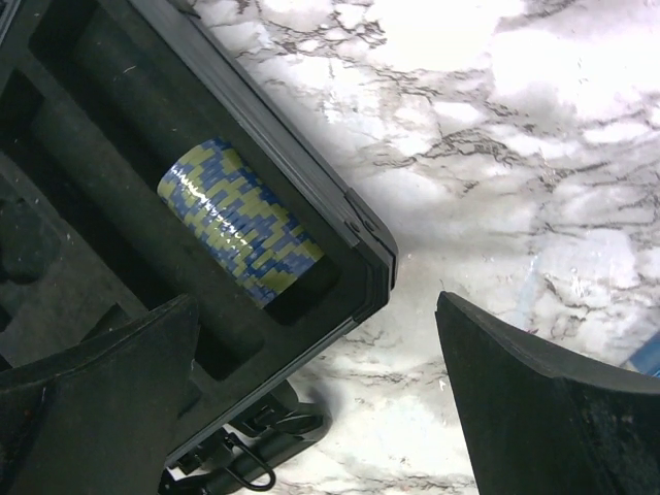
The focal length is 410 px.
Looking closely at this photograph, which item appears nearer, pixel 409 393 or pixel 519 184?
pixel 519 184

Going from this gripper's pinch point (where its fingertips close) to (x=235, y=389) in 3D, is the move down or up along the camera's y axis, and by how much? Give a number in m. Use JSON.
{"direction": "down", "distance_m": 0.051}

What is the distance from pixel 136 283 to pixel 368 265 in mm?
120

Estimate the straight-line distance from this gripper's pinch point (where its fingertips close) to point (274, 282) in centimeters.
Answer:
2.5

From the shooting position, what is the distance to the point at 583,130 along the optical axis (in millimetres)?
177

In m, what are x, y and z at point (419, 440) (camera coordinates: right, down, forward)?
(0.053, 0.117, 0.246)

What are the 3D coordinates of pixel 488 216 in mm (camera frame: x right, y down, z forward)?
(76, -17, 197)

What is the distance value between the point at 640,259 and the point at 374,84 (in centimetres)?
14.9

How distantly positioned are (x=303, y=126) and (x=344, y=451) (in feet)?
0.670

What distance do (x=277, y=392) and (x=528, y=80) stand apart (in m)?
0.186

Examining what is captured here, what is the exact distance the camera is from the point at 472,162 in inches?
7.57

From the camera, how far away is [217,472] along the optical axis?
0.265 m

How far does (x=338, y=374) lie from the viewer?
24.7 centimetres

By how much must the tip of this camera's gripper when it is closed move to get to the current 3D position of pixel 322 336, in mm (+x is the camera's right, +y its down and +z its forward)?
(1, 19, 31)

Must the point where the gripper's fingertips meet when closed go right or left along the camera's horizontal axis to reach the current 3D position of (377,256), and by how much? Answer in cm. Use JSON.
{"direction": "right", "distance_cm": 2.4}

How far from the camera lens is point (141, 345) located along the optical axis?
0.103 meters

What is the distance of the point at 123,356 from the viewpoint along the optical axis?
0.095m

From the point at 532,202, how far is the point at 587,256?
0.037 m

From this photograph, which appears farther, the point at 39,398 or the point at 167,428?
the point at 167,428

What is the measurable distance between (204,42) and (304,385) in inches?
7.82

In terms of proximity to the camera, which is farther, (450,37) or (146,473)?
(450,37)

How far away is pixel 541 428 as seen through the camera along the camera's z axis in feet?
0.242

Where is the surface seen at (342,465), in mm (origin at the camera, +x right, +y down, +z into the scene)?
(6, 143, 267)

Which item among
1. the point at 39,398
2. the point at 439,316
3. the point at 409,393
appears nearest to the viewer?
the point at 39,398

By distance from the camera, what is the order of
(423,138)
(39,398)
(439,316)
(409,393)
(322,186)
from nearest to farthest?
(39,398) → (439,316) → (322,186) → (423,138) → (409,393)

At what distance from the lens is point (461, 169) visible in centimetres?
19.5

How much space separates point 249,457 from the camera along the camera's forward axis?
0.829ft
